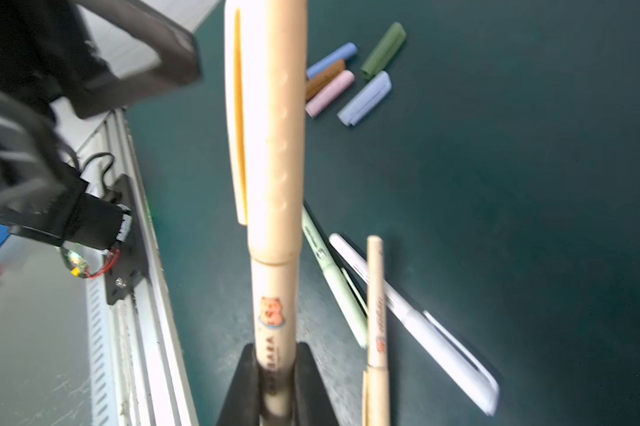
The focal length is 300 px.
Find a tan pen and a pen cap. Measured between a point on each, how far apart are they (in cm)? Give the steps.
Tan pen: at (375, 377), depth: about 19.0 cm
Pen cap: at (390, 43), depth: about 29.7 cm
Gap in the image plane: about 25.2 cm
Depth gap = 29.7 - 19.0 = 10.7 cm
Total distance = sqrt(gap in the image plane^2 + depth gap^2) = sqrt(25.2^2 + 10.7^2) = 27.4 cm
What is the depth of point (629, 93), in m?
0.190
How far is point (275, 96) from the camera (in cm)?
5.6
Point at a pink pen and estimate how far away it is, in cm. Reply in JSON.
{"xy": [343, 80], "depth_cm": 31.1}
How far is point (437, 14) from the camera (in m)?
0.293
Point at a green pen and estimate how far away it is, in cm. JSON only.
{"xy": [355, 316], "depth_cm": 21.5}
